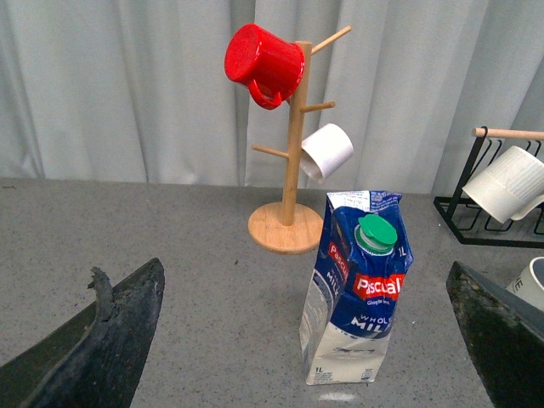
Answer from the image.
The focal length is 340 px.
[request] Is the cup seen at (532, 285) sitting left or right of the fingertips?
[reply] right
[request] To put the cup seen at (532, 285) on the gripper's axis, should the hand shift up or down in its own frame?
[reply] down
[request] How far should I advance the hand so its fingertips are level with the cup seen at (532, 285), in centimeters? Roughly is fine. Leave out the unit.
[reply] 21
